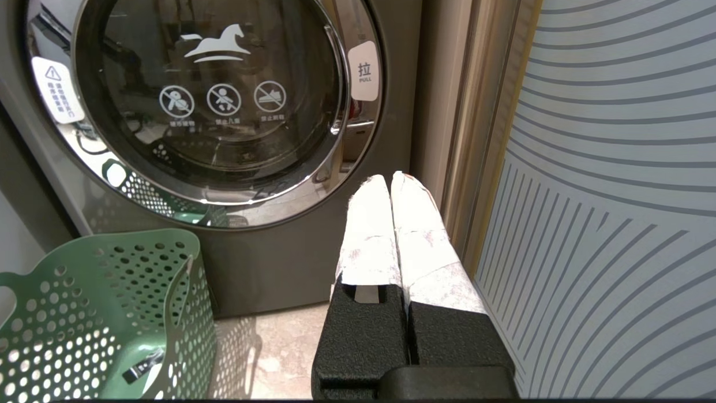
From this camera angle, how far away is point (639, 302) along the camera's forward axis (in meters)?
0.238

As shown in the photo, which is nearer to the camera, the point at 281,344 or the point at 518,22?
the point at 518,22

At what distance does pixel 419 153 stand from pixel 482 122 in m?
0.432

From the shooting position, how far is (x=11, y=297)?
0.670 meters

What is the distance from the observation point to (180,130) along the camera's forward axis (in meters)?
0.628

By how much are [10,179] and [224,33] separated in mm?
474

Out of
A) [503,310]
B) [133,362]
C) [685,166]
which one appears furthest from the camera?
[133,362]

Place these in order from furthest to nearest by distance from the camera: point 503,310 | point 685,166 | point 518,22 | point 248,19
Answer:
point 248,19 → point 503,310 → point 518,22 → point 685,166

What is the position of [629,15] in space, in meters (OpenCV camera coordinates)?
(0.157, -0.108, 0.215)

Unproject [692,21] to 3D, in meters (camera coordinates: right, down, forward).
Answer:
(0.167, -0.089, 0.185)

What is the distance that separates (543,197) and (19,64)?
70.2 cm

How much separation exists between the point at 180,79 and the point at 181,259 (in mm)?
367

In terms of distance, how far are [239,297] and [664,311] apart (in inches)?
32.18

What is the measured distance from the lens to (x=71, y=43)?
524 mm

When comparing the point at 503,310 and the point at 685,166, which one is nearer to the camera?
the point at 685,166

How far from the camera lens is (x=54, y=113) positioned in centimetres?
57.1

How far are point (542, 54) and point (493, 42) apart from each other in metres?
0.047

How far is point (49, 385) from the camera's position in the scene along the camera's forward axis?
0.696 metres

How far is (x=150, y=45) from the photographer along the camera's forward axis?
549 millimetres

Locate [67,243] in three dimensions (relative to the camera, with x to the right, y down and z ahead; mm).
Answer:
(-548, 79, 705)

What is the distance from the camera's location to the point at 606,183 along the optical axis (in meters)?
0.248

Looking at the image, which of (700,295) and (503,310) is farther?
(503,310)

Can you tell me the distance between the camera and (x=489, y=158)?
0.373 meters
